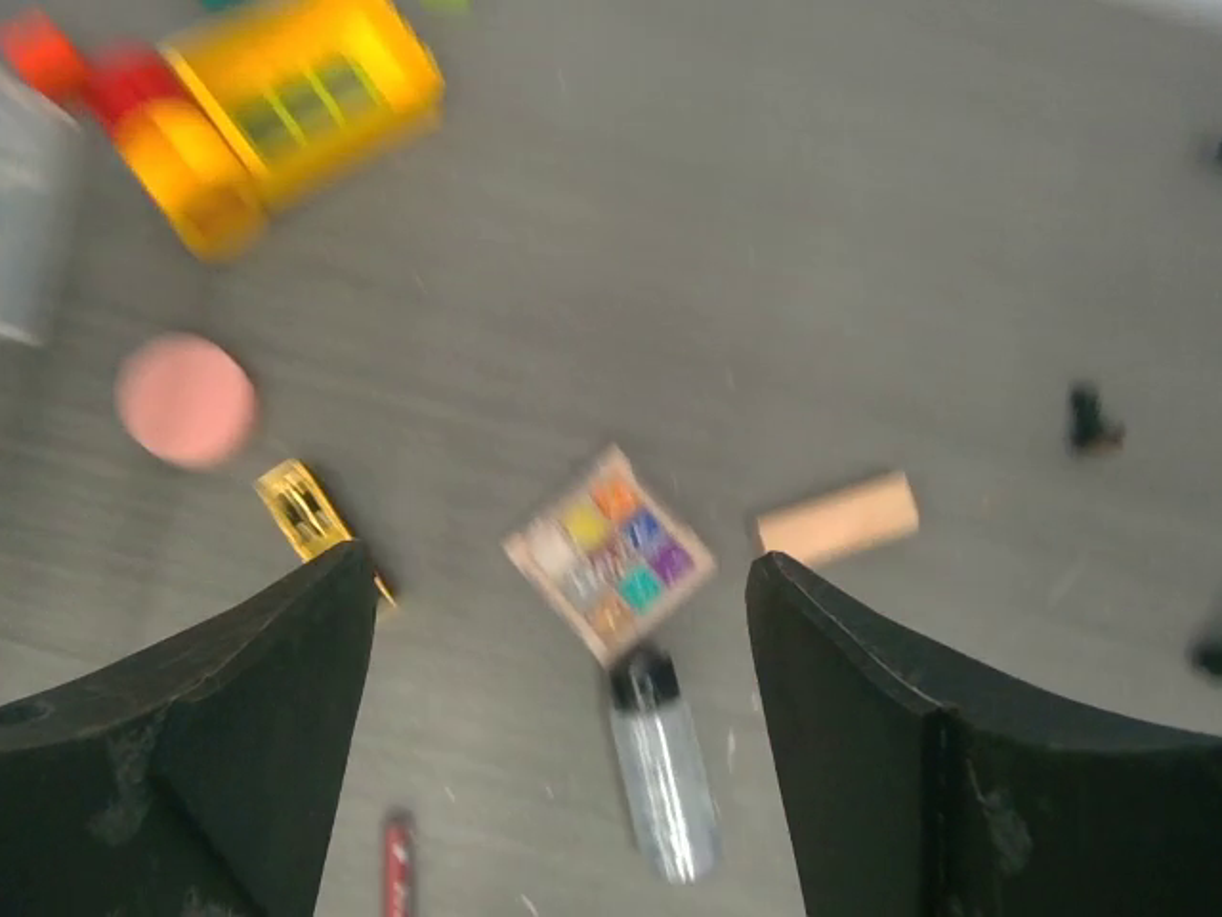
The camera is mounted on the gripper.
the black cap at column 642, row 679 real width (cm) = 3
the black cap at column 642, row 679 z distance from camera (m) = 0.35
